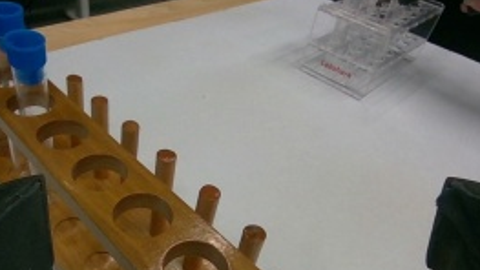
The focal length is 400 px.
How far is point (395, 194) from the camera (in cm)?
31.3
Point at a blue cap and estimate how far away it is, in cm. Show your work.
Location: (24, 42)
Opposite edges: (23, 29), (28, 83)
Size in the image = √((28 - 23)² + (83 - 29)²) = 54 px
Real size ≈ 2.3 cm
Depth = focal length · real size / size in the image = 400 · 2.3 / 54 = 17.0 cm
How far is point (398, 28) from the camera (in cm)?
38.8
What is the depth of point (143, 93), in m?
0.369
